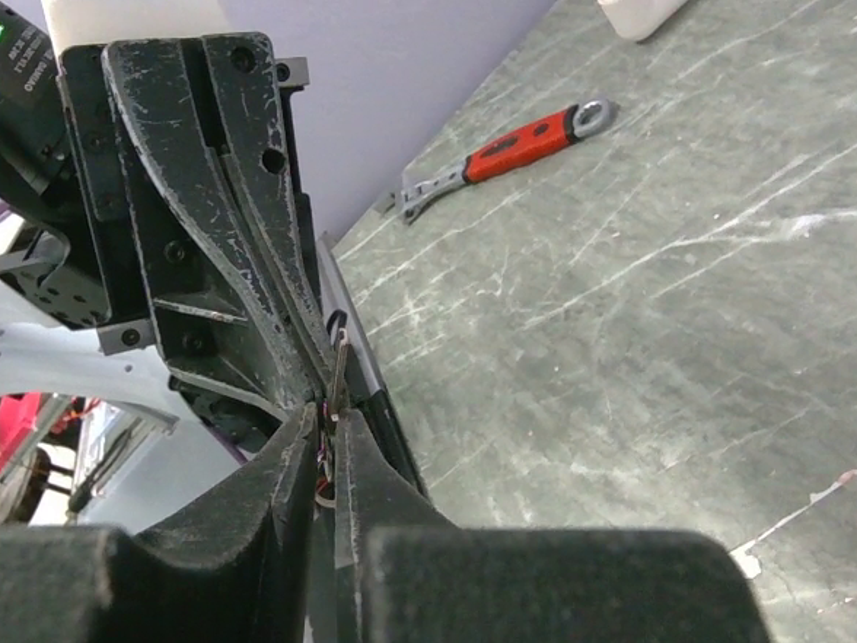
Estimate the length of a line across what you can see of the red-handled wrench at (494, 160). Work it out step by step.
Actual size ≈ 21.5 cm
Edges: (396, 208), (613, 104)
Apparent size = √((613 - 396)² + (208 - 104)²) = 241 px
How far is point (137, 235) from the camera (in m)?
0.194
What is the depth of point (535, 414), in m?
0.392
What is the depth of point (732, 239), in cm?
34.8
